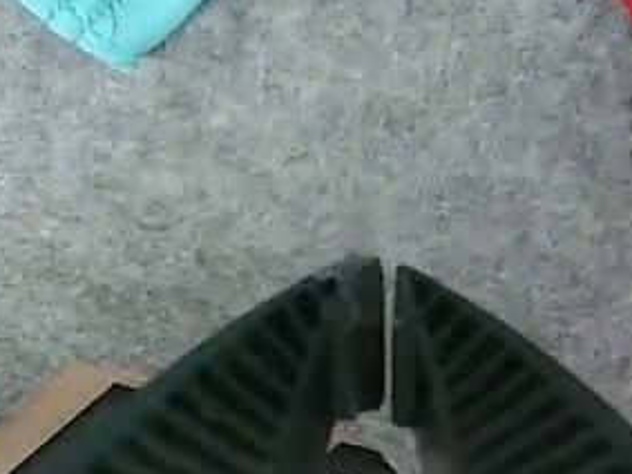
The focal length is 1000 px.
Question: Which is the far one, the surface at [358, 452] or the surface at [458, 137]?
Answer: The surface at [358, 452], it's more distant.

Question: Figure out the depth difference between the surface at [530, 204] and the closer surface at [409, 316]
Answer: Looks like 9.0 cm.

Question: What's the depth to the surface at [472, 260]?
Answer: Estimated at 22.3 cm.

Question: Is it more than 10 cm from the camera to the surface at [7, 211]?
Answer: yep

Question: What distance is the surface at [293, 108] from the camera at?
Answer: Estimated at 21.1 cm.

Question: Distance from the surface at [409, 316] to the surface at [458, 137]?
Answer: About 9.2 cm, straight-line.

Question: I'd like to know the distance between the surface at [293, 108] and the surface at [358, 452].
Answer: It's about 8.7 cm.

